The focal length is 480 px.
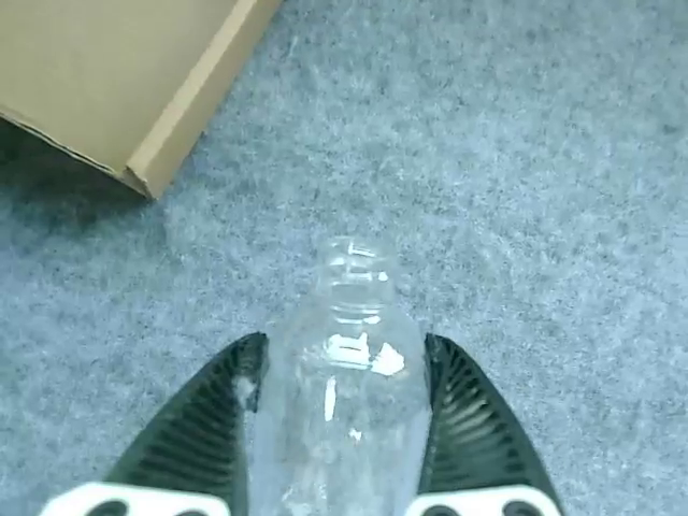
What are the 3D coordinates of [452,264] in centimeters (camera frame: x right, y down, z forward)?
(4.2, 0.3, 21.4)

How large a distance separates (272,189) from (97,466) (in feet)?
0.400

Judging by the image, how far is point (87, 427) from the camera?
0.581 feet

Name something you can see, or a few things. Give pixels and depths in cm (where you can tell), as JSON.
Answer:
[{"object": "cardboard box", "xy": [173, 117], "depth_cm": 15.2}, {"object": "clear bottle", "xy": [345, 398]}]

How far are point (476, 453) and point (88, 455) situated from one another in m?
0.155

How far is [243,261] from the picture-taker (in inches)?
7.65

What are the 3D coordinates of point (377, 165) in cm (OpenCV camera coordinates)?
(0.9, -4.1, 21.1)

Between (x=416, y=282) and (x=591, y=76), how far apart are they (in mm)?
138

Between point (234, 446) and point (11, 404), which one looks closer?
point (234, 446)

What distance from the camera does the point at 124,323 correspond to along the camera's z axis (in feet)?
0.600

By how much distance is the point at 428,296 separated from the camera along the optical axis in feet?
0.690

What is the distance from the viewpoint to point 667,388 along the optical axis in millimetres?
232

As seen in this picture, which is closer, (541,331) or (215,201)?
(215,201)

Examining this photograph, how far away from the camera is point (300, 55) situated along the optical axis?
0.208m

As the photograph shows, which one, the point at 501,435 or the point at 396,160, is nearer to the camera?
the point at 501,435

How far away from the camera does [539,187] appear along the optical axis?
228 mm

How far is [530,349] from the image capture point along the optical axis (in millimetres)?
219

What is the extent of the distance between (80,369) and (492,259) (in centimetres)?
17.3
